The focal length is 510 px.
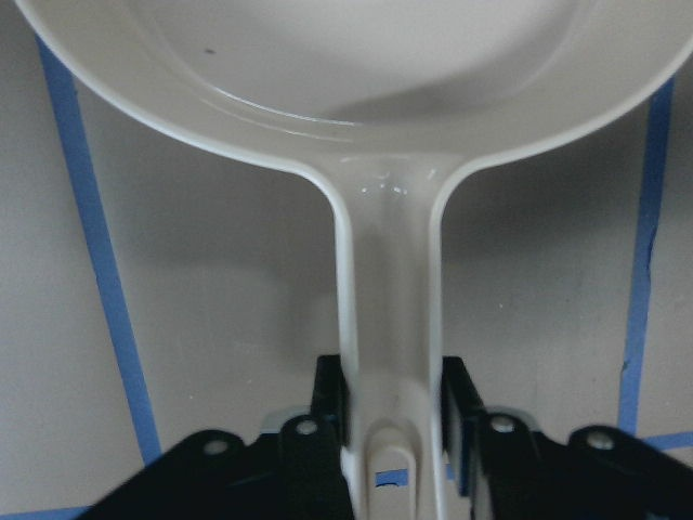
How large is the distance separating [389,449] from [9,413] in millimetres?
191

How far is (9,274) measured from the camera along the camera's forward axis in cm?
21.5

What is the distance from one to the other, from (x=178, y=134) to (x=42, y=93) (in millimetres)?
97

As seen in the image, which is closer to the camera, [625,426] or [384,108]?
[384,108]

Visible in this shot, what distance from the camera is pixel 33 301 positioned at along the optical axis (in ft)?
0.720

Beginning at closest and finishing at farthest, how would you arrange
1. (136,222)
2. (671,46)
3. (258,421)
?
1. (671,46)
2. (136,222)
3. (258,421)

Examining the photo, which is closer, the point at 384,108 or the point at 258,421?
the point at 384,108

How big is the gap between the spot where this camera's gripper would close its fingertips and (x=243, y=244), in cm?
9.6

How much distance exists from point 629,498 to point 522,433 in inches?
0.86

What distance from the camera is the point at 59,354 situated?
228 millimetres

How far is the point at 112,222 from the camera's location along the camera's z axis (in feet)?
0.695

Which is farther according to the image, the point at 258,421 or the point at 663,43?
the point at 258,421

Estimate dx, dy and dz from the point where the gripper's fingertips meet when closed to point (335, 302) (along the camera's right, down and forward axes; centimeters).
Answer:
(-2.1, -1.9, 7.1)

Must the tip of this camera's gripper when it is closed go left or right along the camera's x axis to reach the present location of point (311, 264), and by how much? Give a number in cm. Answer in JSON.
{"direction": "left", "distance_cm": 3.1}

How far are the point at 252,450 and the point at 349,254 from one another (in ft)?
0.209

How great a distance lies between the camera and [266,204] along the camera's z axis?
0.214 m

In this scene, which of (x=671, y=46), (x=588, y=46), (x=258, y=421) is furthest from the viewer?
(x=258, y=421)

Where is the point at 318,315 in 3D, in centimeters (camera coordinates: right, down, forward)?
(-1.7, 2.6, 23.1)

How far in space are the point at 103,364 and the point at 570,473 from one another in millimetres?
205

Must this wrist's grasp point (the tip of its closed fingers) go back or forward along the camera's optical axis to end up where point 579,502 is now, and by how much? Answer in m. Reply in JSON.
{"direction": "back", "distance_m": 0.063}

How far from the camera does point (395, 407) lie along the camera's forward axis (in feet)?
0.514

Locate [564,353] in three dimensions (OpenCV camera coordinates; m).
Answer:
(0.102, 0.046, 0.247)

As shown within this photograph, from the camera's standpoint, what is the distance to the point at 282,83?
0.193m

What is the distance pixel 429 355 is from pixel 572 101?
0.306 feet

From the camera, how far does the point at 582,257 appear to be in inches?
9.15

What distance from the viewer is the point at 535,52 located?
19.2 centimetres

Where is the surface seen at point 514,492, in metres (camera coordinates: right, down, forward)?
(0.025, 0.037, 0.081)
